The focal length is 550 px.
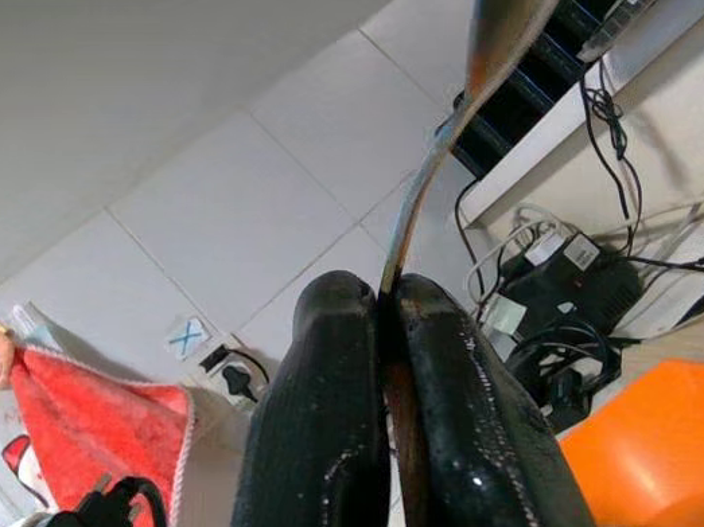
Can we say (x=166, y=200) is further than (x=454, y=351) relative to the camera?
Yes

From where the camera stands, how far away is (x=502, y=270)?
81.5 cm

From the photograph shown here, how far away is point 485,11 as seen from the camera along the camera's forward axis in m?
0.087

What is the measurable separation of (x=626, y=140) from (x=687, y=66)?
0.105 m

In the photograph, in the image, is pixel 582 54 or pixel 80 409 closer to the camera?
pixel 582 54

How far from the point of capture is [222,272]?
0.896 m

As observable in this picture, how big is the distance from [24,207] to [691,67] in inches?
35.96

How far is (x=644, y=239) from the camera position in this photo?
654mm

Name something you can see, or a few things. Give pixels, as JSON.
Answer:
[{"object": "thin stem", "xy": [423, 190]}]

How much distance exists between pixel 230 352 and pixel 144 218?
0.273m

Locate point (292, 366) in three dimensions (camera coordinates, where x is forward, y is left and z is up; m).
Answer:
(0.069, 0.008, -0.013)

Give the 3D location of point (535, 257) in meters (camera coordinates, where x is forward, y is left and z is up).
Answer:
(0.751, -0.251, 0.008)

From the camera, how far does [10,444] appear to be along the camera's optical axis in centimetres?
74.2

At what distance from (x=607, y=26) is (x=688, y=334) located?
311 mm

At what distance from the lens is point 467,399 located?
0.207 feet

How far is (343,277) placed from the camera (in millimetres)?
94

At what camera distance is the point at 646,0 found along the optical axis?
491 mm

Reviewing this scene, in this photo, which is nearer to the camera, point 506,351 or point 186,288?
point 506,351
